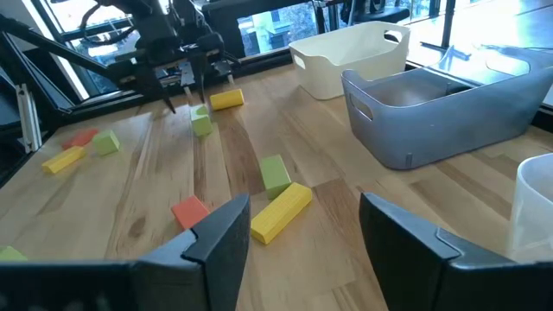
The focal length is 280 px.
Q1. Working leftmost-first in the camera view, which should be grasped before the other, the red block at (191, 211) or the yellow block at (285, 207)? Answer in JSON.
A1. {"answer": "the red block"}

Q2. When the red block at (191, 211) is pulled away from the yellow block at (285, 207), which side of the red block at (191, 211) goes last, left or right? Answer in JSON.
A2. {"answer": "right"}

